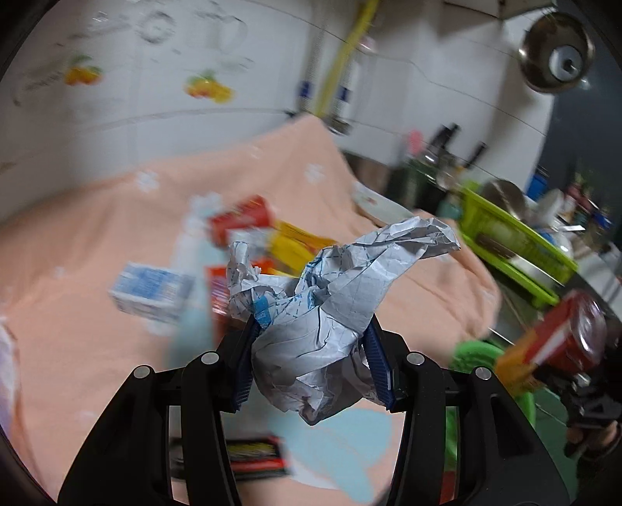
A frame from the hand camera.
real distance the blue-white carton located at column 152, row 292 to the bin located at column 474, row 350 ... 22.1in
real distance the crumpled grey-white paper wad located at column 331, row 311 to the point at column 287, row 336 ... 0.8in
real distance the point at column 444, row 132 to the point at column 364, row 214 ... 20.0in
